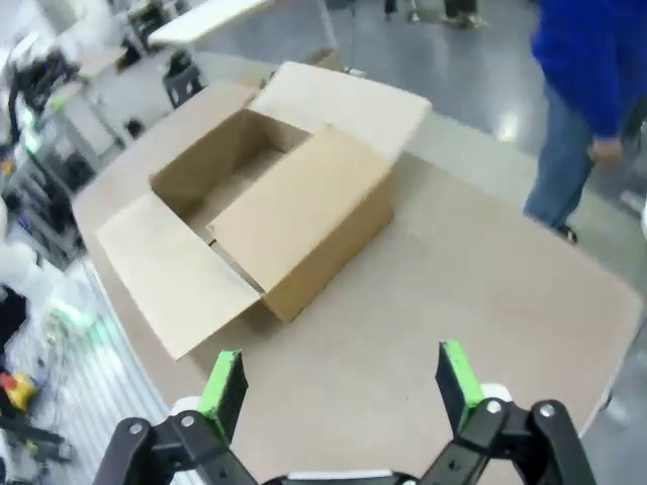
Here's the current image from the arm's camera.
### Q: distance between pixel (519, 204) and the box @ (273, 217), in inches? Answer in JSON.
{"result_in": 57.6}

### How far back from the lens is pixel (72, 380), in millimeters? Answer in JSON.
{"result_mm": 699}

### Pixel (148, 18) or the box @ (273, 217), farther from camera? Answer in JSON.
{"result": "pixel (148, 18)"}

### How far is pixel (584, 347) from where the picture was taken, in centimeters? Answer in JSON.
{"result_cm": 39.0}

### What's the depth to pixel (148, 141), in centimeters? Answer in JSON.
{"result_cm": 91.9}

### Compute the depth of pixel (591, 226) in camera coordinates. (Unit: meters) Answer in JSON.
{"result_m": 1.359}

